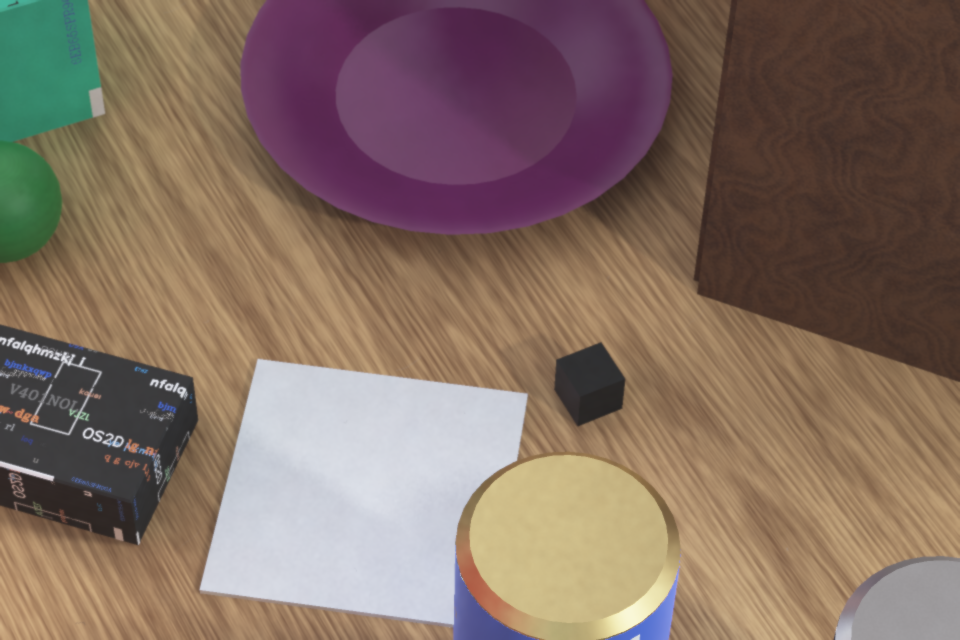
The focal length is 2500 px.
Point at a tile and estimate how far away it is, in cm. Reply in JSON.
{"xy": [355, 490], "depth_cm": 88.1}
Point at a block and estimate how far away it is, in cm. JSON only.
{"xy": [589, 384], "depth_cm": 89.1}
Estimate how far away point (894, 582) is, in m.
0.721
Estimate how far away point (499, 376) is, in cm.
91.5
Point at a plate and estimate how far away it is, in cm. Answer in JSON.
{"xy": [456, 104], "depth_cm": 99.2}
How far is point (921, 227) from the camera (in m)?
0.863
